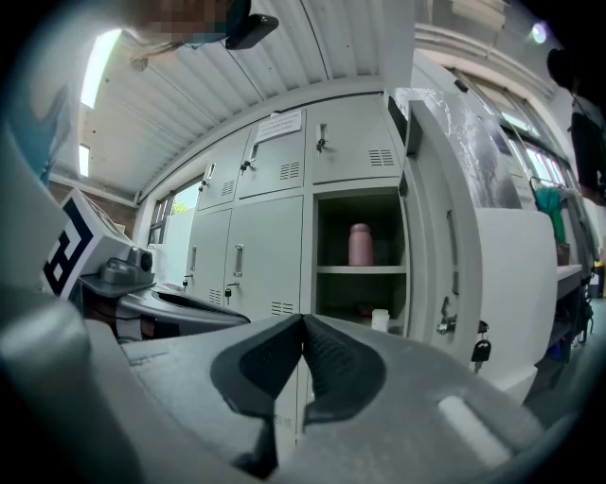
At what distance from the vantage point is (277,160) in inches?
19.03

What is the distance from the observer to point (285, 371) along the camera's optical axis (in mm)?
80

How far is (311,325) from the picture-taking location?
0.096 metres

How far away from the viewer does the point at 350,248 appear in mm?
445

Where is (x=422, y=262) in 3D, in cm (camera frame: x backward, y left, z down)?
(-19.7, -19.8, 3.3)

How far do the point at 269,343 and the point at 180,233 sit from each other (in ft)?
9.406

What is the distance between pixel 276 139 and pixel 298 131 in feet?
0.314

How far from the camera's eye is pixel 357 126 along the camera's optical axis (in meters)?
0.403

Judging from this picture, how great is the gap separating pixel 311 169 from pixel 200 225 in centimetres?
54.7

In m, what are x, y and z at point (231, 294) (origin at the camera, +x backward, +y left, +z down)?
(-0.448, 0.250, 0.181)

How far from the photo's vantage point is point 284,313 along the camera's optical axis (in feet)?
1.240

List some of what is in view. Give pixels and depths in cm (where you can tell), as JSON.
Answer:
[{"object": "pink bottle", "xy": [359, 244], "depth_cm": 42.3}, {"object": "locker", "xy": [327, 284]}, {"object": "white cup", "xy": [379, 319], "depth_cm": 32.4}]

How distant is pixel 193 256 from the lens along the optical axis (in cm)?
55.8

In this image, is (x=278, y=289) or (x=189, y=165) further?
(x=189, y=165)

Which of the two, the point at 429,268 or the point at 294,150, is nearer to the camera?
the point at 429,268

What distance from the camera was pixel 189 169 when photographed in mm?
1866

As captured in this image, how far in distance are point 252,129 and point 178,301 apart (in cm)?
80.4

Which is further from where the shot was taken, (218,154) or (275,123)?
(218,154)
